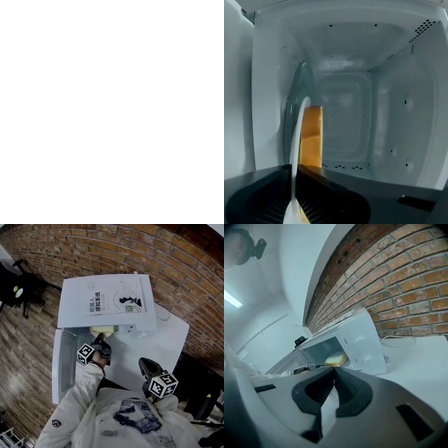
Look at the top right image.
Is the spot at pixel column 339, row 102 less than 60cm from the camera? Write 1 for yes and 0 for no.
1
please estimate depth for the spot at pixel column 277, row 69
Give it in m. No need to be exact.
~0.09m
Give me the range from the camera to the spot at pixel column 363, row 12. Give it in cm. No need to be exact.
~10cm
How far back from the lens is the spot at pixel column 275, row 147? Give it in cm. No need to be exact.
~10cm
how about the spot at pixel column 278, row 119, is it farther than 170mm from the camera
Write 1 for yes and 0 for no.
0
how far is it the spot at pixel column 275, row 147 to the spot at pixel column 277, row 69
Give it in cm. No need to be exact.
~8cm
